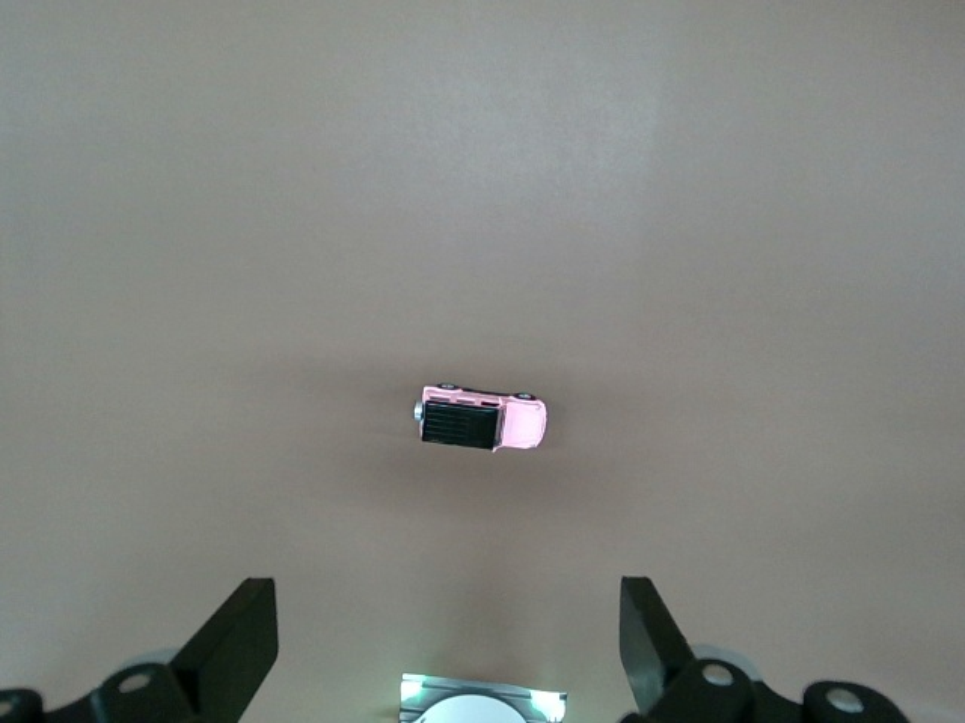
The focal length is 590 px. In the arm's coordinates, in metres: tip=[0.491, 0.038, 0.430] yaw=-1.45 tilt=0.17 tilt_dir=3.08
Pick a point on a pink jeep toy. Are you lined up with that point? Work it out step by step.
Pink jeep toy: pixel (483, 422)
Where the gripper would land: (490, 320)
Offset right in the picture ≈ -0.007 m
Offset up in the picture ≈ -0.089 m
Picture right, in the arm's axes = (cos(yaw), sin(yaw)) = (cos(-1.45), sin(-1.45)) = (0.121, -0.993)
Picture up, in the arm's axes = (-sin(yaw), cos(yaw)) = (0.993, 0.121)
Move = offset right * picture right + offset up * picture up = -0.007 * (0.121, -0.993) + (-0.089) * (0.993, 0.121) = (-0.089, -0.004) m
Target = tip + move = (0.491, 0.038) + (-0.089, -0.004) = (0.402, 0.034) m
Distance to move = sqrt((-0.089)^2 + (-0.004)^2) = 0.089 m
Lined up (within 0.02 m)? 0.089 >= 0.02, so no
